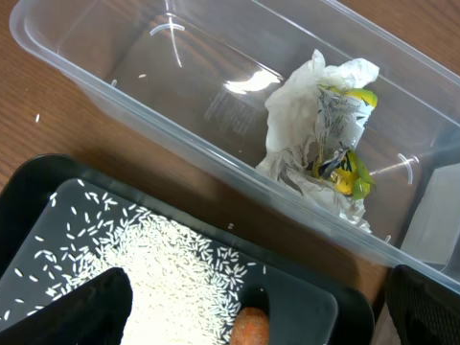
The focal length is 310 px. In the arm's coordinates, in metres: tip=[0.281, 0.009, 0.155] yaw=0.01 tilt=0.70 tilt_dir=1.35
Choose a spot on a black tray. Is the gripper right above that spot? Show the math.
Black tray: at (306, 302)
Where the gripper would land: (215, 258)
Gap right in the image ≈ 0.075 m
Gap up in the image ≈ -0.034 m
Image right, in the arm's axes = (cos(yaw), sin(yaw)) = (cos(0.01), sin(0.01)) = (1.000, 0.010)
Image up, in the arm's axes = (-sin(yaw), cos(yaw)) = (-0.010, 1.000)
Move = gap right * image right + gap up * image up = 0.075 * (1.000, 0.010) + (-0.034) * (-0.010, 1.000) = (0.075, -0.033) m
Goal = tip + move = (0.281, 0.009) + (0.075, -0.033) = (0.356, -0.024) m
Distance to move = sqrt(0.075^2 + (-0.033)^2) = 0.082 m
Lined up (within 0.02 m)? 0.082 >= 0.02, so no
